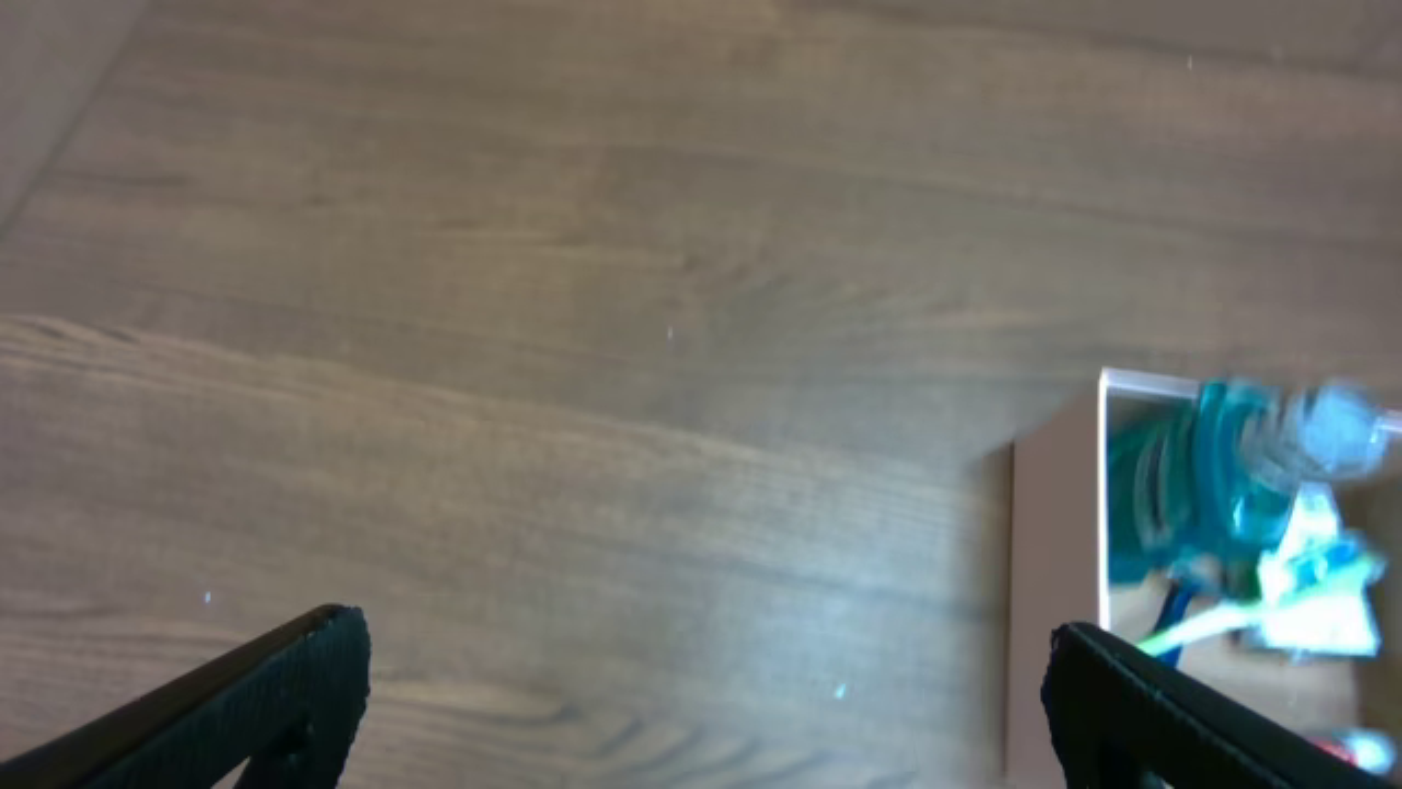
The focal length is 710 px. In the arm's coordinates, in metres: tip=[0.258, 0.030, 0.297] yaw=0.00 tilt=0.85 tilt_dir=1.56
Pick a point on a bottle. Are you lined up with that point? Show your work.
Bottle: at (1210, 461)
Where the gripper would land if it went straight down: (695, 679)
Offset right in the image ≈ 0.210 m
Offset up in the image ≈ 0.082 m
Image right, in the arm's axes = (cos(yaw), sin(yaw)) = (cos(0.00), sin(0.00)) = (1.000, 0.000)
Image up, in the arm's axes = (-sin(yaw), cos(yaw)) = (0.000, 1.000)
Move = offset right × image right + offset up × image up = 0.210 × (1.000, 0.000) + 0.082 × (0.000, 1.000) = (0.210, 0.082) m
New position = tip + move = (0.258, 0.030) + (0.210, 0.082) = (0.468, 0.112) m
Length of the move = √(0.210² + 0.082²) = 0.225 m
Lined up (within 0.02 m)? 0.225 ≥ 0.02, so no
